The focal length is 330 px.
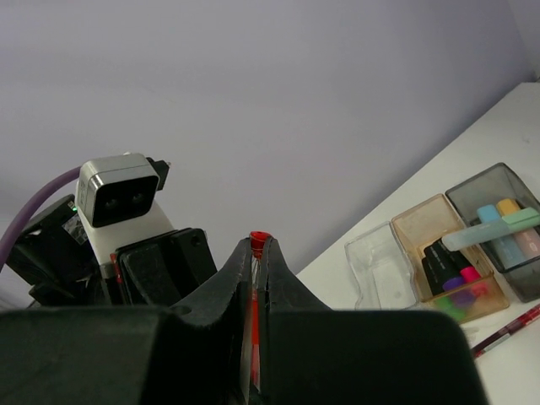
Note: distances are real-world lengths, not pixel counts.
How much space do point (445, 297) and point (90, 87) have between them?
1.841 ft

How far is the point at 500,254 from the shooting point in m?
0.39

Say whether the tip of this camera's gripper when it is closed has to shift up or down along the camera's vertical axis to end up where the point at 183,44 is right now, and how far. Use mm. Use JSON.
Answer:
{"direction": "up", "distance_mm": 268}

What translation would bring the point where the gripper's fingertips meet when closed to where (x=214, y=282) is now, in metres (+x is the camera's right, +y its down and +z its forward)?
(-0.011, 0.003, -0.053)

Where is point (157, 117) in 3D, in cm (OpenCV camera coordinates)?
(-18.6, -14.2, 54.2)

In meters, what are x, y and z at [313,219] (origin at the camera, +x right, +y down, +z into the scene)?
(0.083, 0.030, 0.667)

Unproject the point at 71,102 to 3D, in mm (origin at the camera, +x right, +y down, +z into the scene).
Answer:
(-307, -157, 506)

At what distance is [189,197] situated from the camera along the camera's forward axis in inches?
23.80

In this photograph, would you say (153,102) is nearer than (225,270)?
No

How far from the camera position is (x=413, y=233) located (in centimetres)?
49.6

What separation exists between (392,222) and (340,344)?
0.49m

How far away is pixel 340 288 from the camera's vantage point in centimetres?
55.9

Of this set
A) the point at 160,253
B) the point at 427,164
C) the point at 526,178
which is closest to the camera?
the point at 160,253

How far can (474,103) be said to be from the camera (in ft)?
2.10

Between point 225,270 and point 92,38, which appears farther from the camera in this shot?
point 92,38

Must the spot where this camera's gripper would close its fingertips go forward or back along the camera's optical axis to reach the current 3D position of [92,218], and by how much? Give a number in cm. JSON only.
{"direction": "forward", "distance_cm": 5.4}

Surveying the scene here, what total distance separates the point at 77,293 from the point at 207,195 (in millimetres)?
356

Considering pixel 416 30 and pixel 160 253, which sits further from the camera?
pixel 416 30

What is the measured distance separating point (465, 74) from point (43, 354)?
29.30 inches

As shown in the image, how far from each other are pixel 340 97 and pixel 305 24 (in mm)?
132

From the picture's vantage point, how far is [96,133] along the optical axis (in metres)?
0.53

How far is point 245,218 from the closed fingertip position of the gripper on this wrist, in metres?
0.49

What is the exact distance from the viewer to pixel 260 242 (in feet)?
0.46

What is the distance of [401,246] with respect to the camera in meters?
0.46

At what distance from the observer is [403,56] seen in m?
0.58

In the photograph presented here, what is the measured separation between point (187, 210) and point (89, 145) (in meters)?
0.19

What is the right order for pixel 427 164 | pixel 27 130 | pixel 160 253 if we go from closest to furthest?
pixel 160 253, pixel 27 130, pixel 427 164
